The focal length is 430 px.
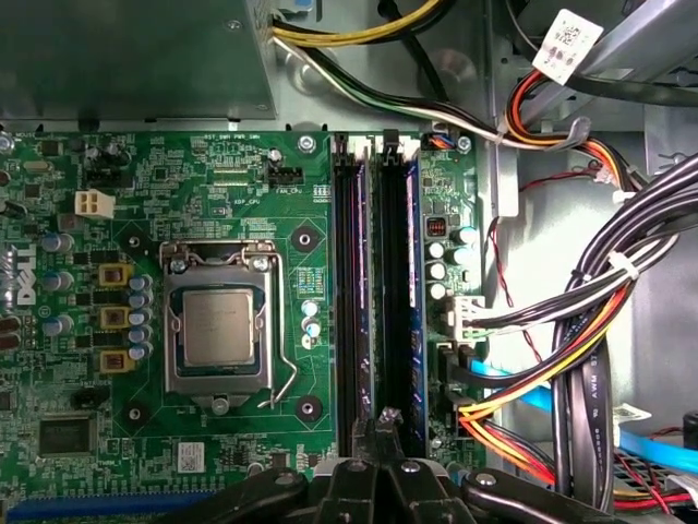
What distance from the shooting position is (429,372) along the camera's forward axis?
0.197 m

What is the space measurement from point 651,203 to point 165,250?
189 mm

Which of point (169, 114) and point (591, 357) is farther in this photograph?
point (169, 114)

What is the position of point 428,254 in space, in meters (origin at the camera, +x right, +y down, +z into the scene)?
(0.035, -0.006, 0.189)

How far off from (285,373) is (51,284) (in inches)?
4.20

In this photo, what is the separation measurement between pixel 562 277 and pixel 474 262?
55mm

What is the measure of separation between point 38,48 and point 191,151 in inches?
2.56

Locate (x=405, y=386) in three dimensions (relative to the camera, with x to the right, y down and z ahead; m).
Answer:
(0.025, 0.053, 0.191)

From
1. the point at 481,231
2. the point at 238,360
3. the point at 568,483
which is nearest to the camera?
the point at 568,483

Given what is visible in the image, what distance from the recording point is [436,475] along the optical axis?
0.361 feet

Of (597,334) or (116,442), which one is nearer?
(597,334)

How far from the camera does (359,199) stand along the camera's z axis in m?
0.192

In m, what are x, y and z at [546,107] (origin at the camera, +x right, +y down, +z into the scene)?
(0.078, -0.062, 0.167)

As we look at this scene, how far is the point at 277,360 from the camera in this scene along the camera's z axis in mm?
191

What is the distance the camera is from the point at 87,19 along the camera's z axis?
12.6 centimetres

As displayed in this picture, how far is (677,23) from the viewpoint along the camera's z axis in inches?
4.32

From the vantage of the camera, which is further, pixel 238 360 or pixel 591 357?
pixel 238 360

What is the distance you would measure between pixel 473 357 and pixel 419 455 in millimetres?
47

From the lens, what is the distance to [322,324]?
0.194 metres

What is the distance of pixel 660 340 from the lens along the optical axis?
0.729ft

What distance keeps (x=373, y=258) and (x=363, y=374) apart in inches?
2.03

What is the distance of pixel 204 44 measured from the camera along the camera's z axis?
0.140 metres

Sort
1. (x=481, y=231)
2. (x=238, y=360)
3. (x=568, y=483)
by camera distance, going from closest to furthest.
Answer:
(x=568, y=483), (x=238, y=360), (x=481, y=231)
